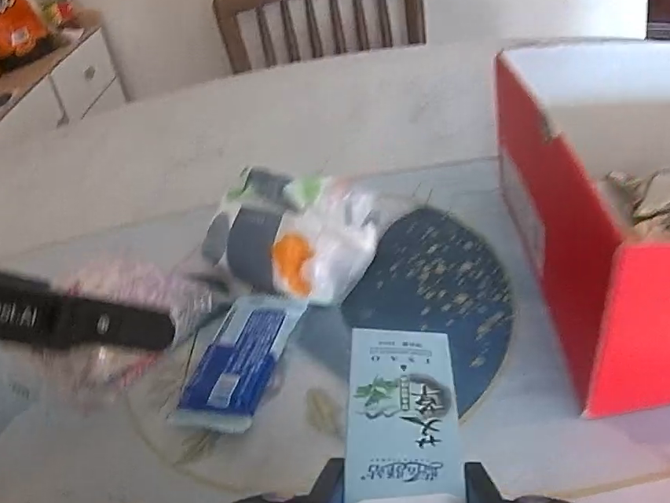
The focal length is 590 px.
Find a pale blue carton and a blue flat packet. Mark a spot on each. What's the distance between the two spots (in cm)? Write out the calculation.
Pale blue carton: pixel (402, 429), depth ≈ 14.3 cm
Blue flat packet: pixel (237, 370), depth ≈ 30.9 cm
Difference across the image ≈ 9.2 cm
Depth difference = 30.9 − 14.3 = 16.6 cm
Distance = √(difference across the image² + depth difference²) = √(9.2² + 16.6²) = 19.0 cm
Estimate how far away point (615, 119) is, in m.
0.379
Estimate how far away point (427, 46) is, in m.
0.650
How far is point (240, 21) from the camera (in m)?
1.127
